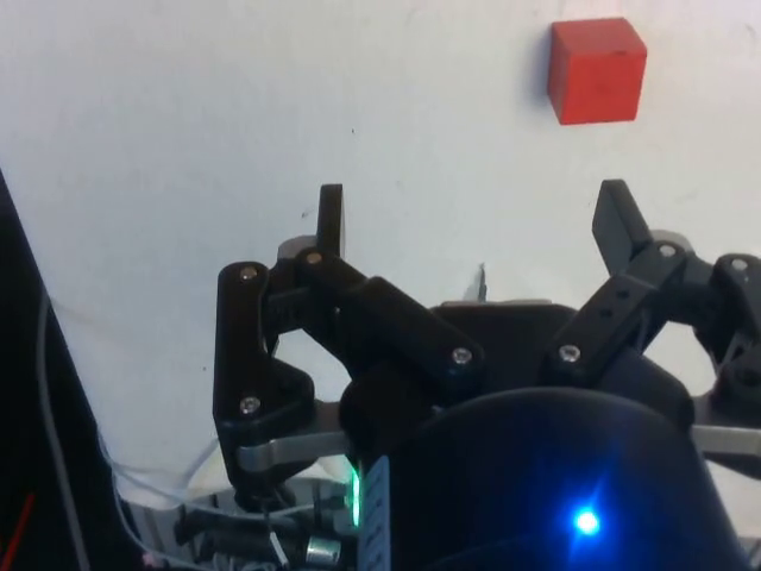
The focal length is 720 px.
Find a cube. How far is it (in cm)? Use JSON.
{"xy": [597, 71], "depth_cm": 44.7}
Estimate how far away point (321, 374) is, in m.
0.70
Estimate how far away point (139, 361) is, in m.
0.70
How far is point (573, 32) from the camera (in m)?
0.46
